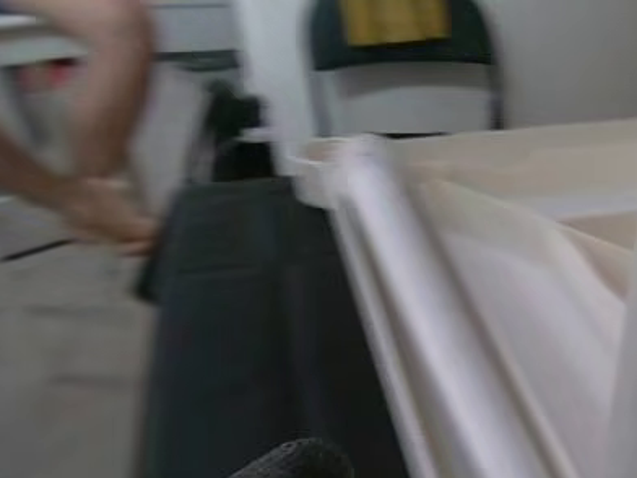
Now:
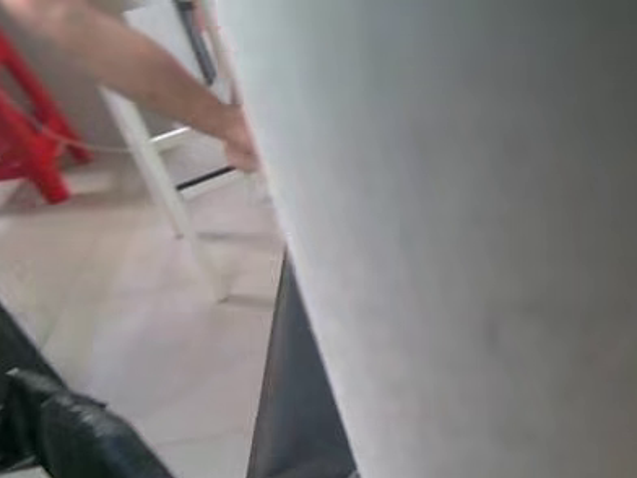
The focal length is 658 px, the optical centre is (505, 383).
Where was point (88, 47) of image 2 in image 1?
out of view
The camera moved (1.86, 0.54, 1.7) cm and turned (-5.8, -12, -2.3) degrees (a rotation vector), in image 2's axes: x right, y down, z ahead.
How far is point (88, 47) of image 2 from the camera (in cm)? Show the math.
Match in image 1: out of view, so can't triangulate
Depth by eye ≈ 105.7 cm
